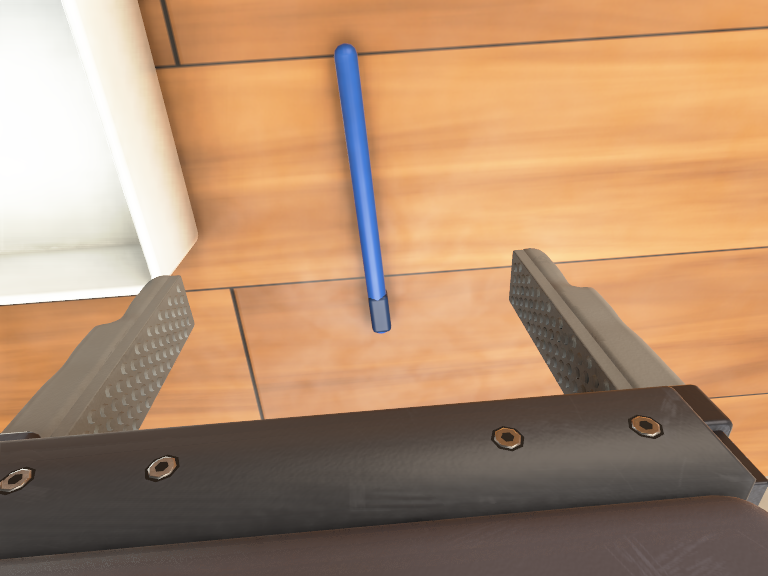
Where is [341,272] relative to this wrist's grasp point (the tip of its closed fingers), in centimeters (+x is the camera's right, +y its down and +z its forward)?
(-1.4, -0.9, 11.9)

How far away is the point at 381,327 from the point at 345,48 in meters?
0.15

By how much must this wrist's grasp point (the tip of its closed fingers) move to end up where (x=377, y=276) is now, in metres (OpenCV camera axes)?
(0.008, -0.006, 0.107)

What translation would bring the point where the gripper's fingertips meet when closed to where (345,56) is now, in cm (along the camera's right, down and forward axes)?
(-0.6, -10.5, 5.3)

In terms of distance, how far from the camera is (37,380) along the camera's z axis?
307 millimetres

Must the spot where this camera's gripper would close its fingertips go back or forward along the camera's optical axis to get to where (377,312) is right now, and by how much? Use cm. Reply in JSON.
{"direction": "forward", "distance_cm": 11.8}

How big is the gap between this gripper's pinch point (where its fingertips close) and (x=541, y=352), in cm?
6.5

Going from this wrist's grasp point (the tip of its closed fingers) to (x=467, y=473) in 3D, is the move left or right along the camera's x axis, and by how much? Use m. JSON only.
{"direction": "right", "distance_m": 0.023}

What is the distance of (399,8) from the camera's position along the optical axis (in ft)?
0.72

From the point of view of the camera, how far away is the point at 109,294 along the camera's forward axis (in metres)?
0.21

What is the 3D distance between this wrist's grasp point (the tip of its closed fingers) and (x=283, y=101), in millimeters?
124

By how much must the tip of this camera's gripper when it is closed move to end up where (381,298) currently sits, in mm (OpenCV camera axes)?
(10, 6, 114)

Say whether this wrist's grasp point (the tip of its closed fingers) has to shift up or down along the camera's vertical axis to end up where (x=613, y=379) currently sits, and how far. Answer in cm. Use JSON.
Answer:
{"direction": "down", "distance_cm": 1.9}

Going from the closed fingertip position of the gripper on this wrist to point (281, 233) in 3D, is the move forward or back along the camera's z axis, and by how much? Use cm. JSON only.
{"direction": "forward", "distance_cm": 10.5}

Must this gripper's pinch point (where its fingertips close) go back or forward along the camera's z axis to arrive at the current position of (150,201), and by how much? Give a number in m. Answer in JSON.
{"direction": "forward", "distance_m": 0.043}

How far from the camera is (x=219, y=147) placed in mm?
245

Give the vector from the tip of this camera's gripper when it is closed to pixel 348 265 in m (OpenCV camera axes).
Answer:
(-0.010, -0.013, 0.117)

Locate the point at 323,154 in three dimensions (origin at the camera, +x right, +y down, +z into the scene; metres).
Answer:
(-0.032, -0.070, 0.249)
